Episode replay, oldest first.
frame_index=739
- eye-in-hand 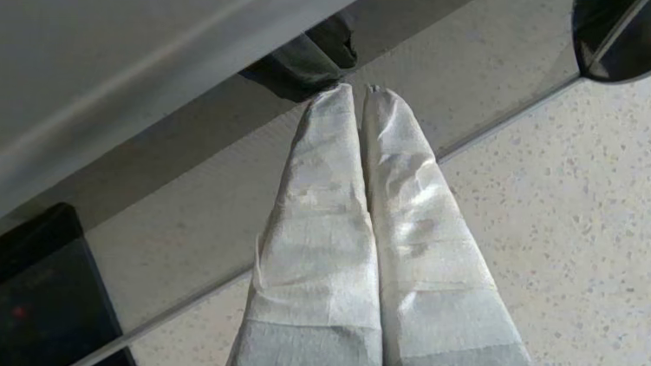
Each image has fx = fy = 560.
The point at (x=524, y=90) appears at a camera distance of 32.4 cm.
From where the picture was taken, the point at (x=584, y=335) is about 31.2 cm away.
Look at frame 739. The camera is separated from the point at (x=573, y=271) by 31.5 cm.
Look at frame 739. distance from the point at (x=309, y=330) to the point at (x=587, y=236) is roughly 27.6 cm
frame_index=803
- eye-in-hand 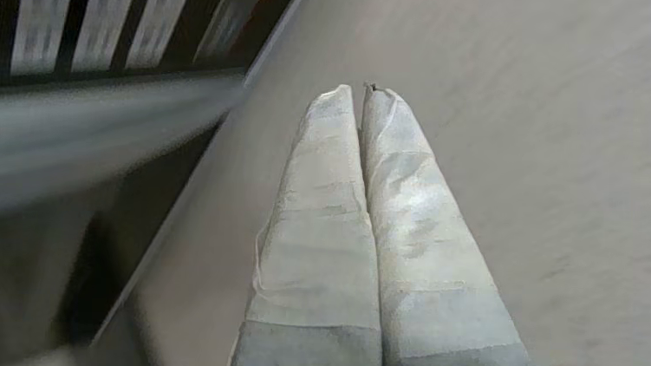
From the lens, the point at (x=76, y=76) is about 19.7 cm away.
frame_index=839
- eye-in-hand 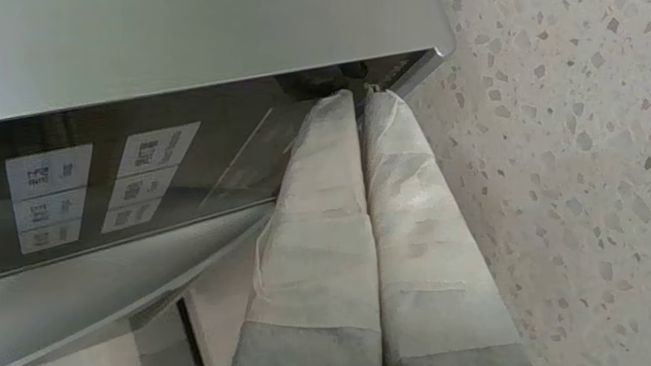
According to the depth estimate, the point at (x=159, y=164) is 12.5 cm from the camera.
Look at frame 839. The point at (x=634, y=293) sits 15.4 cm from the camera.
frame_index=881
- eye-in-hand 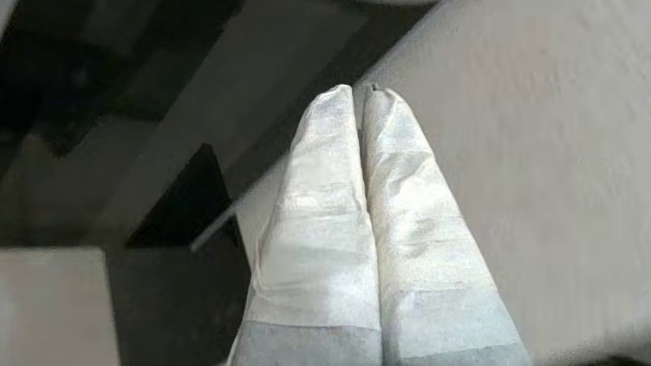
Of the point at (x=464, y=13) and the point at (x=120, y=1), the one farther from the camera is the point at (x=464, y=13).
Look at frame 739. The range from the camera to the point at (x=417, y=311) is 8.4 cm.
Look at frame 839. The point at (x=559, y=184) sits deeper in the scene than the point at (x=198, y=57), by 7.0 cm.
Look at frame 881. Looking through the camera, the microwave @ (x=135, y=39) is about 31.9 cm away.
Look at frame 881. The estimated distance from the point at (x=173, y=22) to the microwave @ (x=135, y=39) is 2.5 cm.
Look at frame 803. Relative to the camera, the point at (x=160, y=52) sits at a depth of 21.4 cm.
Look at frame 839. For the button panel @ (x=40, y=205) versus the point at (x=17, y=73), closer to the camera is the point at (x=17, y=73).
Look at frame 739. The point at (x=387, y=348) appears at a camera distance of 8.1 cm.
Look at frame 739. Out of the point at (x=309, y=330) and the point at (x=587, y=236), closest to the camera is the point at (x=309, y=330).
